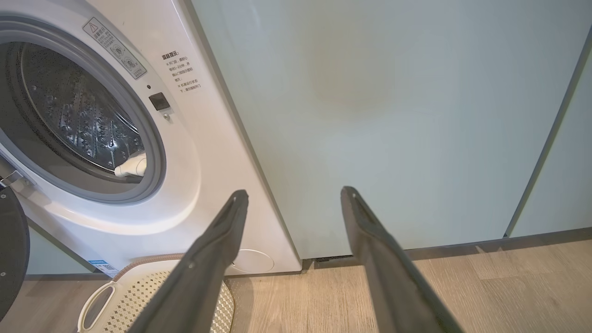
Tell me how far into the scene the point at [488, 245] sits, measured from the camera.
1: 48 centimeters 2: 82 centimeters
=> 1
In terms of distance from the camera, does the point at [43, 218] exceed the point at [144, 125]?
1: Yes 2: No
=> 1
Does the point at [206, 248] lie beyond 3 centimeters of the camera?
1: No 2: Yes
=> 2
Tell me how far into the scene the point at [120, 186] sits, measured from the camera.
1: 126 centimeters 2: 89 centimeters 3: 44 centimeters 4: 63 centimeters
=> 3
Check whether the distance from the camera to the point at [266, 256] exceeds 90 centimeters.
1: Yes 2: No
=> 2
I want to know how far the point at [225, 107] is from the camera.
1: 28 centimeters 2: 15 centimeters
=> 1
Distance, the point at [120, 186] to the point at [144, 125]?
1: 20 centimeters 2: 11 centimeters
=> 1
